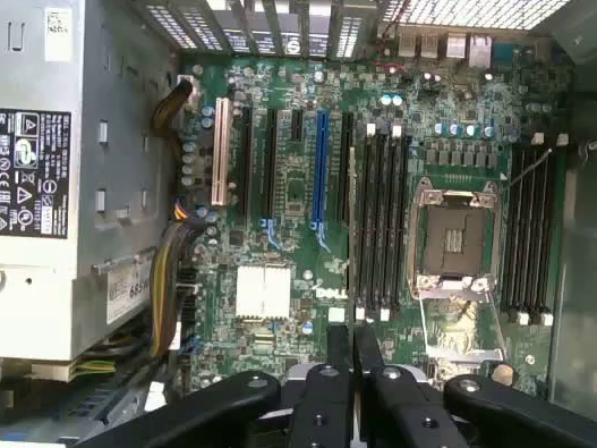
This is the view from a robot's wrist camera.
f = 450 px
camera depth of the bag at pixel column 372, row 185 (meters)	No bag in this image
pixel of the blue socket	column 323, row 180
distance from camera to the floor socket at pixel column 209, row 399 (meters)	Not found
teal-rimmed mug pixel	Not in the image
